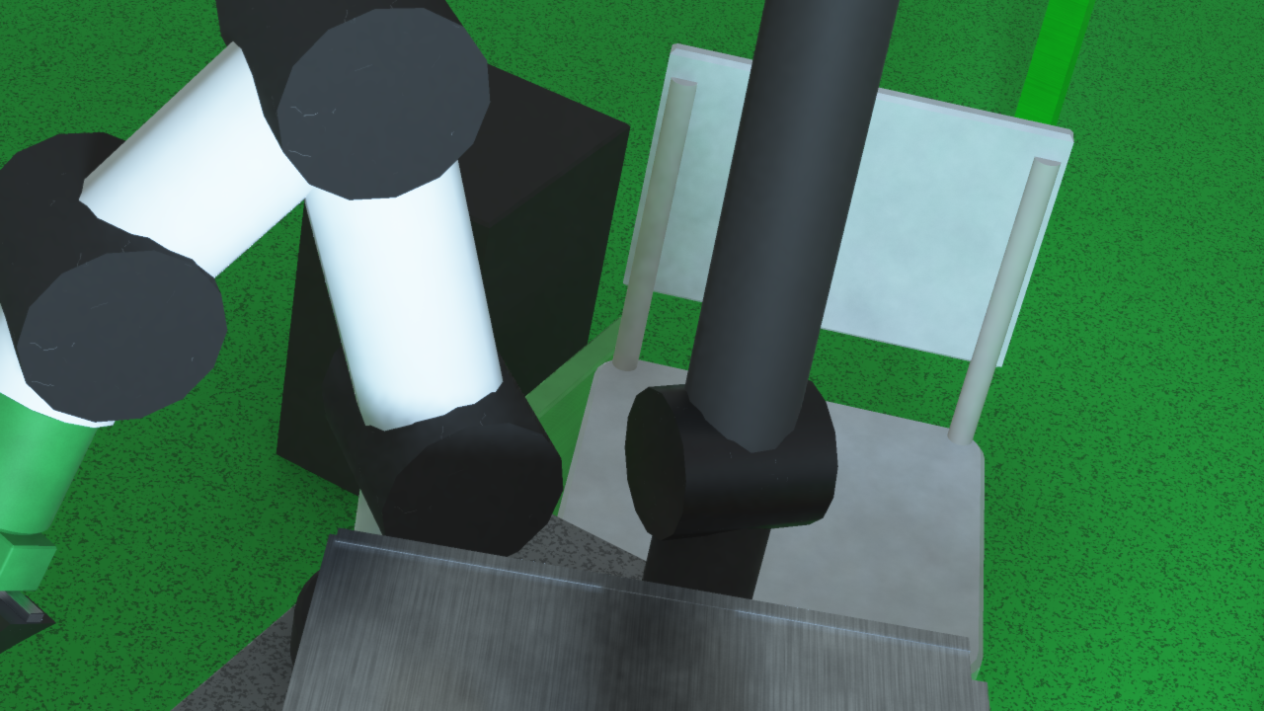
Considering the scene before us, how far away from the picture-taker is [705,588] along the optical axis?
4.515ft

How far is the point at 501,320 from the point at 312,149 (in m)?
1.765

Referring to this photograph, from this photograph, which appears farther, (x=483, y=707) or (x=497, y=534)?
(x=497, y=534)

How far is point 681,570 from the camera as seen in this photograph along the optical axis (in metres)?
1.374

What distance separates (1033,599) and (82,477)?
4.124ft

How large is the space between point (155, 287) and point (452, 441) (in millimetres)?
189

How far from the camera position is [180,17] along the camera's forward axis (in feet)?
13.316

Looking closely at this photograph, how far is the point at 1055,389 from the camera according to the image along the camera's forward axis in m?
3.574

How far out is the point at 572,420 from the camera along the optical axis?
9.316ft

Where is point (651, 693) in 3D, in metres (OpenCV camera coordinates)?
(0.009, 0.152, 1.059)

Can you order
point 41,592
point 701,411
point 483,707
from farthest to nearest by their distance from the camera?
point 41,592, point 701,411, point 483,707

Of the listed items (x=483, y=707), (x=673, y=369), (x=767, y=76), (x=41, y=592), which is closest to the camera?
(x=483, y=707)

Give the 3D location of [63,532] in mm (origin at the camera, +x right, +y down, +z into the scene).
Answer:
(-704, 220, 2914)

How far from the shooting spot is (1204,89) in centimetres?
453.9

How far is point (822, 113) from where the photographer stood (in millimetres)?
1207

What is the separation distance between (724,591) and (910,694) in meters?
0.301

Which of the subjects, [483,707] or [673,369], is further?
[673,369]

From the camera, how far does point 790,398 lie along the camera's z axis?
131.2 cm

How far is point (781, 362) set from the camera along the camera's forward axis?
1.292 m

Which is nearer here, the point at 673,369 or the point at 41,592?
the point at 673,369

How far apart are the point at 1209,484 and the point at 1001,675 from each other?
0.613 m

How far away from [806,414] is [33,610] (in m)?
0.441

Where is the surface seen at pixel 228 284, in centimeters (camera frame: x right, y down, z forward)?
(-58.6, -10.3, 341.9)
